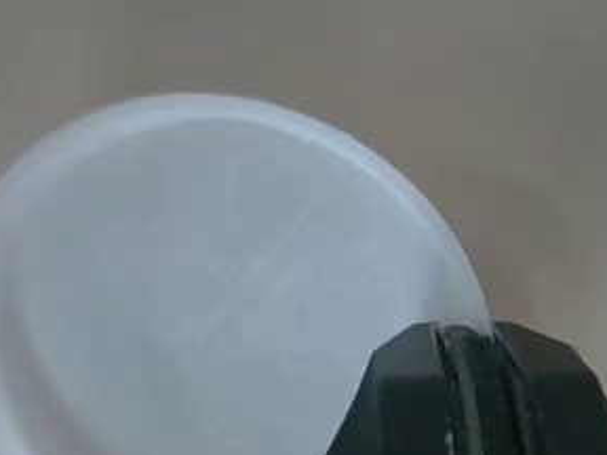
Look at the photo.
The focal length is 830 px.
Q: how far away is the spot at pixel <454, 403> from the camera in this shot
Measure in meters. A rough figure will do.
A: Around 0.07 meters.
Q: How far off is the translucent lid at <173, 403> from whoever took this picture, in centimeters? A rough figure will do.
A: Around 11 centimeters.
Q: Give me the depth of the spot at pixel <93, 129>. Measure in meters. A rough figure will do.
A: Around 0.10 meters.
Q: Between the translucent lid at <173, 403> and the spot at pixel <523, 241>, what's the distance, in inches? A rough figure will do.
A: Around 2 inches.
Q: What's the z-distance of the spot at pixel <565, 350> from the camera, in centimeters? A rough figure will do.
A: Around 8 centimeters.
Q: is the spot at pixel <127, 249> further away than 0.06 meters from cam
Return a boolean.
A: True
